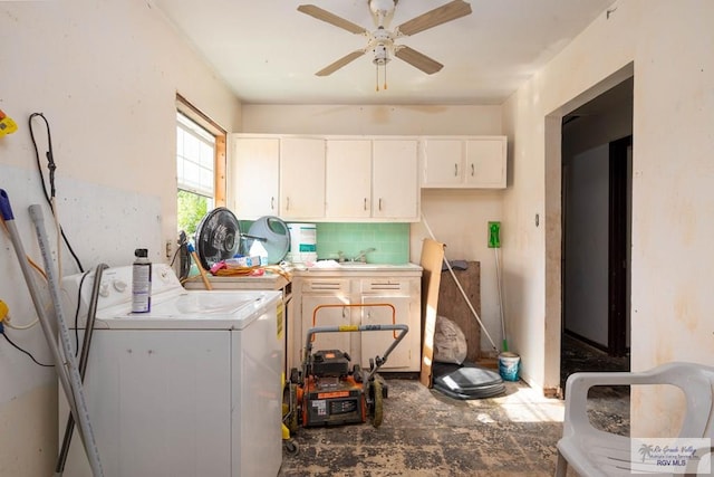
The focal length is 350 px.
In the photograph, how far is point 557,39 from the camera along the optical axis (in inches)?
92.3

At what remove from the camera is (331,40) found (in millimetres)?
2369

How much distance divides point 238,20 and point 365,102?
1.56 metres

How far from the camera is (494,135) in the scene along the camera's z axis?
11.3 feet

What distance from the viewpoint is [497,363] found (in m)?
3.39

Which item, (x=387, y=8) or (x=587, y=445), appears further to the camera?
(x=387, y=8)

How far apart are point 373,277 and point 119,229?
1.89 meters

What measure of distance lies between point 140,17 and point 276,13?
0.71 m

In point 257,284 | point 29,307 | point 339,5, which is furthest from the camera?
point 257,284

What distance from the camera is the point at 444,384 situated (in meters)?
2.78

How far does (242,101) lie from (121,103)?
6.24 feet

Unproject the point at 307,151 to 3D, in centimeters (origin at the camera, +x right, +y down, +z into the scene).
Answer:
(-46, -80, 327)

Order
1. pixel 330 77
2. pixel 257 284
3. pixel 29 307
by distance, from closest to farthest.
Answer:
pixel 29 307 < pixel 257 284 < pixel 330 77

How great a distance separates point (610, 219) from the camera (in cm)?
359

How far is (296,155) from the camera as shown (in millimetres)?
3271

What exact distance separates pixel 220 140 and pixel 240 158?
23cm

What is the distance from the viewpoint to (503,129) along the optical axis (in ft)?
11.6

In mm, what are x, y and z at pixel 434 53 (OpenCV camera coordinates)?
(550, -1314, 2520)

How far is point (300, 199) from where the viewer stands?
3.28 metres

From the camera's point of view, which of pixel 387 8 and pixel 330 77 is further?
pixel 330 77

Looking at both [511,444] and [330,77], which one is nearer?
[511,444]

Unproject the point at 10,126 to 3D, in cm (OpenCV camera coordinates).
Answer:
(-110, -36, 113)

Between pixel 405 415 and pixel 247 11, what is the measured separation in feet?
8.89
